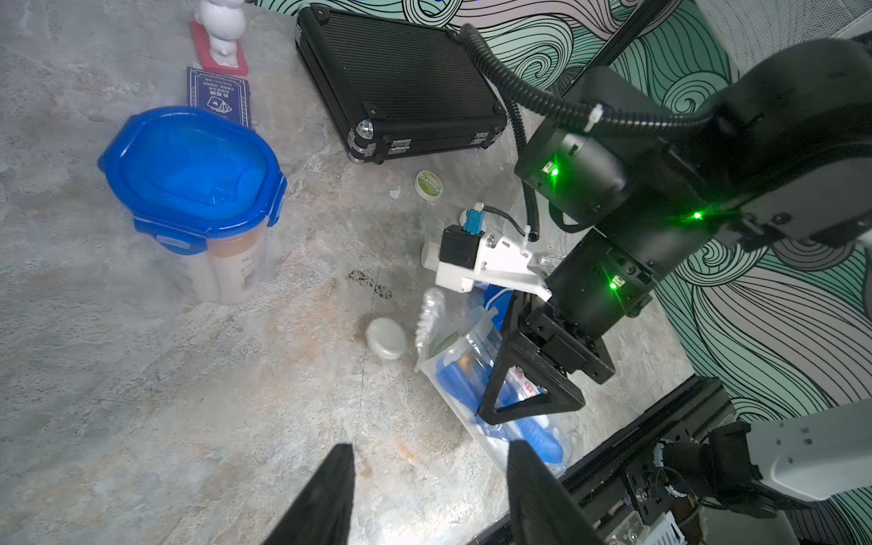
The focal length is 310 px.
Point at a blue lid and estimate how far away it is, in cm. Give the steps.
Location: (192, 171)
Opposite edges: (168, 107), (216, 238)
Size in pixels = √((216 - 168)² + (238 - 107)²) = 140 px
Real size ≈ 8.4 cm
Distance = focal length × real size / size in pixels = 310 × 8.4 / 140 = 18.6 cm
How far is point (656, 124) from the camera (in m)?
0.149
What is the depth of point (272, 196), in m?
0.200
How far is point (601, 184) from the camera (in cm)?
17.3
